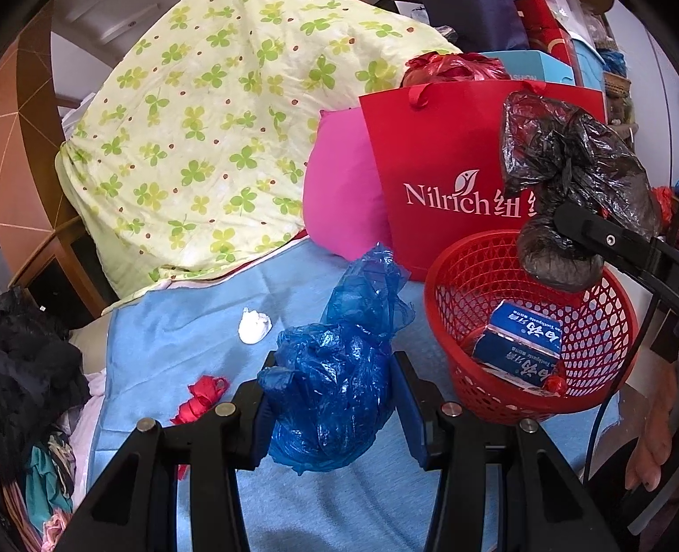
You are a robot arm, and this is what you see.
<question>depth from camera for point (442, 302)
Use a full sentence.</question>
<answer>The image puts point (442, 302) at a depth of 27 centimeters.</answer>
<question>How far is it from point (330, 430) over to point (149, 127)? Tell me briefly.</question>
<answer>Straight-line distance, point (330, 430) to point (149, 127): 112 centimeters.</answer>
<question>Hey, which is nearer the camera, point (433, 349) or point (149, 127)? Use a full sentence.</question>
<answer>In this photo, of point (433, 349) and point (149, 127), the one closer to the camera is point (433, 349).</answer>
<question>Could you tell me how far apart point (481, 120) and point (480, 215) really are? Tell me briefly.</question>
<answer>Straight-line distance, point (481, 120) to point (480, 215): 12 centimeters.</answer>
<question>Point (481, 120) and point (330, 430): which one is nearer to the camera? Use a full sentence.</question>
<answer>For point (481, 120) versus point (330, 430), closer to the camera is point (330, 430).</answer>
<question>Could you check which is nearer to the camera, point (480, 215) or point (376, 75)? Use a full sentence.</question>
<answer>Between point (480, 215) and point (376, 75), the one closer to the camera is point (480, 215).</answer>
